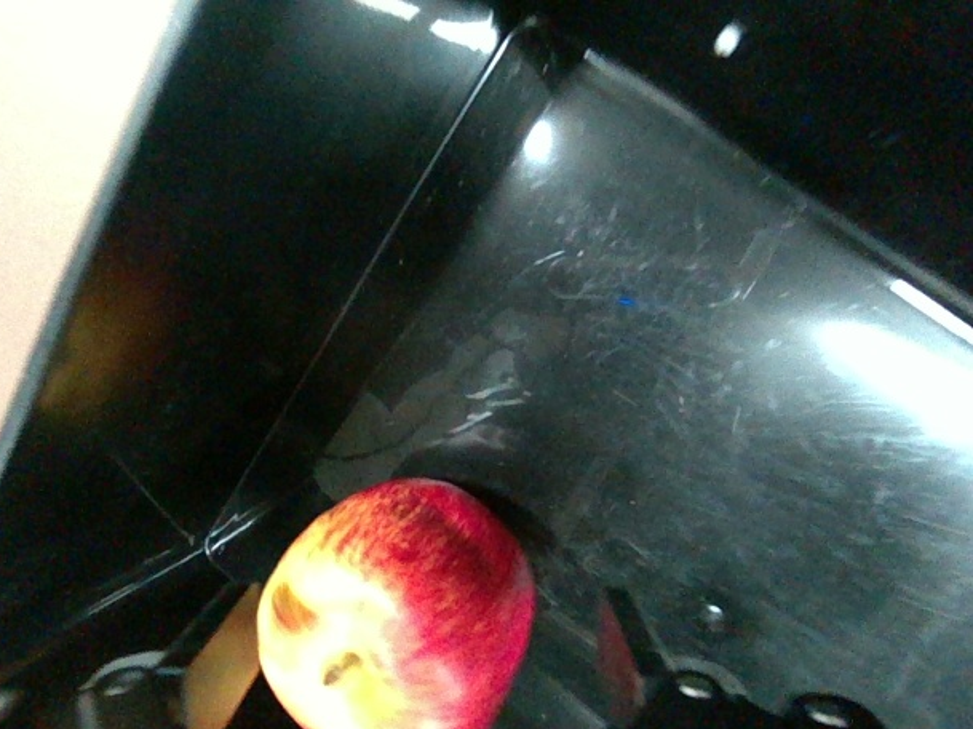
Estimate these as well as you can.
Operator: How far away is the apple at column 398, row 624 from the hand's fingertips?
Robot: about 32 mm
